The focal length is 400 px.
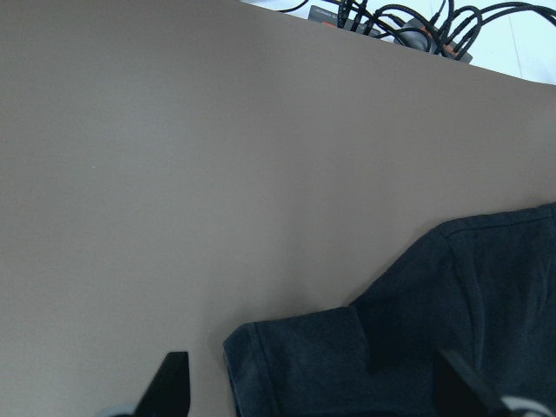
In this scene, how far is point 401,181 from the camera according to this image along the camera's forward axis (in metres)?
0.355

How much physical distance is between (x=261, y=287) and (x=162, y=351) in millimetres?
80

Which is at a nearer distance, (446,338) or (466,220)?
(446,338)

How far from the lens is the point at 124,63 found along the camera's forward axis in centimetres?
33.0

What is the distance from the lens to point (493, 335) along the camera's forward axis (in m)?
0.318

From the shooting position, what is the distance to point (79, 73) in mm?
318

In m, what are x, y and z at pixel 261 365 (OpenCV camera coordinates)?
(-0.011, 0.103, 0.268)

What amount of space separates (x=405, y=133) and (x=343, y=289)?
16.1 cm

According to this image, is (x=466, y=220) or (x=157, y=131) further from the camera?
(x=466, y=220)

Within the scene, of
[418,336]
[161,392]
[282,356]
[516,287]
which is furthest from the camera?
[516,287]

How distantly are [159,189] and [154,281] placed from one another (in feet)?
0.225

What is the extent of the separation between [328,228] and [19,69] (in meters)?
0.269

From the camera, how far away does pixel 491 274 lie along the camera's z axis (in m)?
0.339

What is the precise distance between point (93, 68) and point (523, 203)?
397 millimetres

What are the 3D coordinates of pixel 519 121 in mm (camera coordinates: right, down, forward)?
(247, -92, 413)

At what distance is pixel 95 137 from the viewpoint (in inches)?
11.97

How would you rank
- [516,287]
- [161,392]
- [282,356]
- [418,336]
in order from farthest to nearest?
1. [516,287]
2. [418,336]
3. [282,356]
4. [161,392]

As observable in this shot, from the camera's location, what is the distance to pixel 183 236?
0.294 m

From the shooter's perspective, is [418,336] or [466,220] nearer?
[418,336]

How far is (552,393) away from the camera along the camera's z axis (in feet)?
1.060

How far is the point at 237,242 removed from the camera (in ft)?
0.991

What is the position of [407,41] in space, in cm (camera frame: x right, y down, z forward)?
(14.9, -19.6, 46.7)

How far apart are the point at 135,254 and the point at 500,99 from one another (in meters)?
0.386
